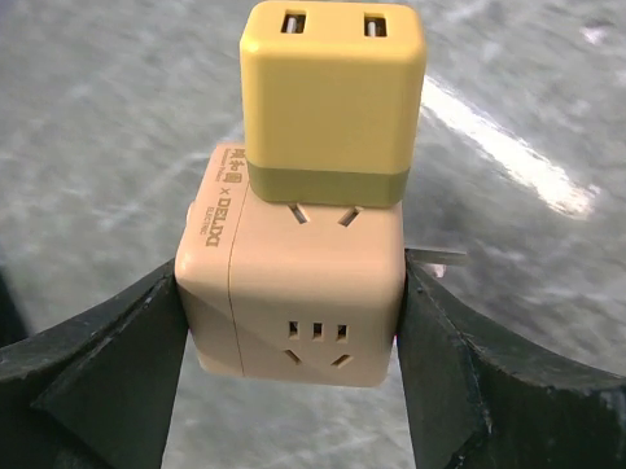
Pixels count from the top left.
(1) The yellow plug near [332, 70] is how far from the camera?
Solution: 4.2 in
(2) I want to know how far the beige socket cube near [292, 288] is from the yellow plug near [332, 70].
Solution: 2.0 in
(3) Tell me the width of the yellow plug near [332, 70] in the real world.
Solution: 1.5 in
